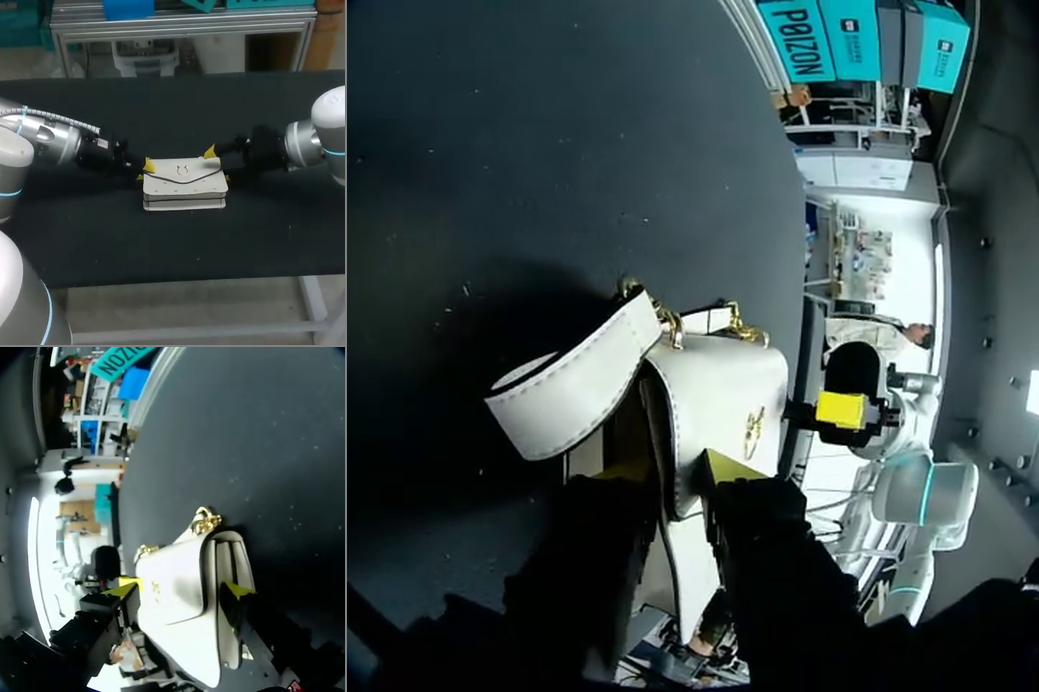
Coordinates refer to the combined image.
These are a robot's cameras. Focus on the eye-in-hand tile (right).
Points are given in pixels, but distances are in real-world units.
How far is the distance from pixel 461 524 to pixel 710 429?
0.343ft

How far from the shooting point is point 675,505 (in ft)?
0.327

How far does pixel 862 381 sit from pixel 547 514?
0.306 meters

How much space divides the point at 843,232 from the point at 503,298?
5.356 metres

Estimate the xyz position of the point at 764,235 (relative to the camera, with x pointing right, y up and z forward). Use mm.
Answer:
(85, 129, 335)

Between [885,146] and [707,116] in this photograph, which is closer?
[707,116]

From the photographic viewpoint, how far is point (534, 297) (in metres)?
0.091

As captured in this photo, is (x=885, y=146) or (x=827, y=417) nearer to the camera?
(x=827, y=417)

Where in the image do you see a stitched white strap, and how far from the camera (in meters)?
[572, 393], 0.068 meters

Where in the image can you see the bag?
(725,404)

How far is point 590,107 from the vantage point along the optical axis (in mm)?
93

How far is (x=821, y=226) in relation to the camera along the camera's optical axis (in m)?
4.242

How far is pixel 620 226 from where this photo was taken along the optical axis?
0.124m

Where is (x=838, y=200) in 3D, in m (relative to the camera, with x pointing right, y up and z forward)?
(2.312, 2.270, 4.045)

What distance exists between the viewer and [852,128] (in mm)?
2496

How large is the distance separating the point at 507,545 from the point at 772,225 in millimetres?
411

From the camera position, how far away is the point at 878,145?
275.0 centimetres

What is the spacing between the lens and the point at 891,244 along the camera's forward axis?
13.655 ft

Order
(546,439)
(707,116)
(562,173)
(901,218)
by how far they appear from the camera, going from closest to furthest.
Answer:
1. (546,439)
2. (562,173)
3. (707,116)
4. (901,218)
